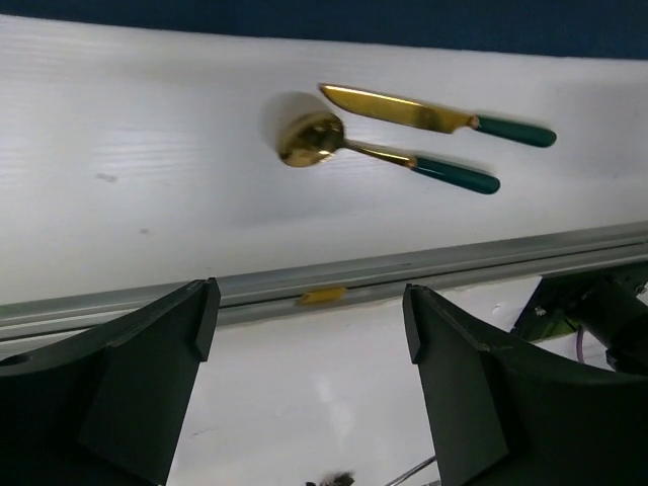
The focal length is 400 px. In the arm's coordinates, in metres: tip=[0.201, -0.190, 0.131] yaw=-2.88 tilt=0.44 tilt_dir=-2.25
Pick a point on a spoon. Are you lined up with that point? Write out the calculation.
Spoon: at (311, 139)
Where the gripper would land: (244, 161)
Offset right in the image ≈ 0.040 m
Offset up in the image ≈ 0.012 m
Image right, in the arm's axes = (cos(yaw), sin(yaw)) = (cos(-2.88), sin(-2.88)) = (-0.966, -0.259)
Image up, in the arm's axes = (-sin(yaw), cos(yaw)) = (0.259, -0.966)
Move = offset right · image right + offset up · image up = 0.040 · (-0.966, -0.259) + 0.012 · (0.259, -0.966) = (-0.036, -0.022) m
New position = tip + move = (0.201, -0.190) + (-0.036, -0.022) = (0.165, -0.212) m
Length of the move = √((-0.036)² + (-0.022)²) = 0.042 m
Lined up (within 0.02 m)? 0.042 ≥ 0.02, so no
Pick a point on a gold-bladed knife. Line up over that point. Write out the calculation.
Gold-bladed knife: at (392, 108)
Where the gripper would land: (244, 161)
Offset right in the image ≈ 0.096 m
Offset up in the image ≈ 0.023 m
Image right, in the arm's axes = (cos(yaw), sin(yaw)) = (cos(-2.88), sin(-2.88)) = (-0.966, -0.259)
Image up, in the arm's axes = (-sin(yaw), cos(yaw)) = (0.259, -0.966)
Move = offset right · image right + offset up · image up = 0.096 · (-0.966, -0.259) + 0.023 · (0.259, -0.966) = (-0.087, -0.047) m
New position = tip + move = (0.201, -0.190) + (-0.087, -0.047) = (0.114, -0.237) m
Length of the move = √((-0.087)² + (-0.047)²) = 0.099 m
Already lined up (within 0.02 m)? 0.099 ≥ 0.02, so no
